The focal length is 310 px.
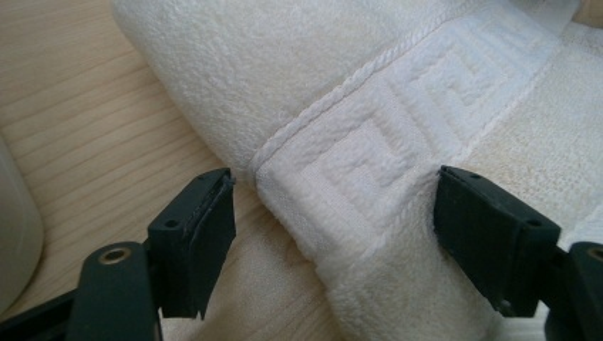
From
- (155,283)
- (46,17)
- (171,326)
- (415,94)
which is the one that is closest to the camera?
(155,283)

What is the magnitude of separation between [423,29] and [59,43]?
175 millimetres

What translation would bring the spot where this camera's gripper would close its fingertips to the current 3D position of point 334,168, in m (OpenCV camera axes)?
(0.000, -0.008, -0.023)

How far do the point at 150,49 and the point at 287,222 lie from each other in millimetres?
69

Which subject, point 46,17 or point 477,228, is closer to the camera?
point 477,228

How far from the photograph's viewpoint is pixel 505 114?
0.400 feet

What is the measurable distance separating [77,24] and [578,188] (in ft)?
0.78

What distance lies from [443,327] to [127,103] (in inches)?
6.02

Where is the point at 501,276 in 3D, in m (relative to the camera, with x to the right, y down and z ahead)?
(0.046, 0.024, 0.071)

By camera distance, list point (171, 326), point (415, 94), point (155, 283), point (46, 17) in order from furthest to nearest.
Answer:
point (46, 17)
point (415, 94)
point (171, 326)
point (155, 283)

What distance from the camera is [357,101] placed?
9.7 centimetres

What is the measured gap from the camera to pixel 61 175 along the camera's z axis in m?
0.12

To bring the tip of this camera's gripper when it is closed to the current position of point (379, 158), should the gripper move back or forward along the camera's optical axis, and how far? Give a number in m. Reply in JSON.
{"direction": "back", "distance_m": 0.019}

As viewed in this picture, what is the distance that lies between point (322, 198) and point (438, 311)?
0.05m

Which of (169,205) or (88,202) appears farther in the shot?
(88,202)

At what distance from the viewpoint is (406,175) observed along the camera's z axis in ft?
0.31

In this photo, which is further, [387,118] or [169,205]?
[387,118]

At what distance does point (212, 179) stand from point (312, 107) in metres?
0.04

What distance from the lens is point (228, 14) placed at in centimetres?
9.5

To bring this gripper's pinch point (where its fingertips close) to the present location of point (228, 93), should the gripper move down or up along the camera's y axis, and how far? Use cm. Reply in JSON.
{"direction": "up", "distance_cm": 3.1}

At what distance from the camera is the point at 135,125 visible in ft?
0.45

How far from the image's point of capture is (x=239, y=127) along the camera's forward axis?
0.09 metres

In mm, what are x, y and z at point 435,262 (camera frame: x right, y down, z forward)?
(40, 27, 91)

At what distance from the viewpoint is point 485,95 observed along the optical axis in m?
0.12

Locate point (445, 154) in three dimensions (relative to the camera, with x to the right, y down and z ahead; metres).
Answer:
(0.047, -0.005, 0.101)

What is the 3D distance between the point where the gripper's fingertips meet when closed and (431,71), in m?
0.06

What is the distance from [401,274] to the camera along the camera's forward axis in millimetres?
86
